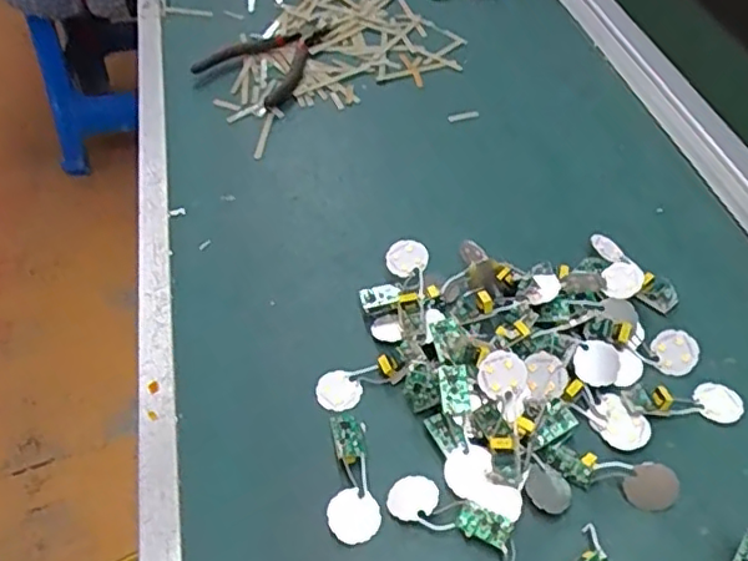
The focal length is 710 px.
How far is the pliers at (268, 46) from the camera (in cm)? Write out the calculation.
Opposite edges: (193, 64), (318, 42)
Actual span across the line of sight ≈ 11.2 cm
Apparent span = √((318 - 193)² + (64 - 42)²) = 127 px
Depth = focal length · actual span / apparent span = 710 · 11.2 / 127 = 62.6 cm
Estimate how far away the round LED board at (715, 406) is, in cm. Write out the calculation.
Opposite edges: (694, 402), (743, 403)
Actual span across the line of sight ≈ 2.7 cm
Apparent span = √((743 - 694)² + (403 - 402)²) = 49 px
Depth = focal length · actual span / apparent span = 710 · 2.7 / 49 = 39.1 cm
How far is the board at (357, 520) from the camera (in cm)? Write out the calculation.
Opposite edges: (353, 487), (353, 545)
Actual span across the line of sight ≈ 2.8 cm
Apparent span = 545 - 487 = 58 px
Depth = focal length · actual span / apparent span = 710 · 2.8 / 58 = 34.3 cm
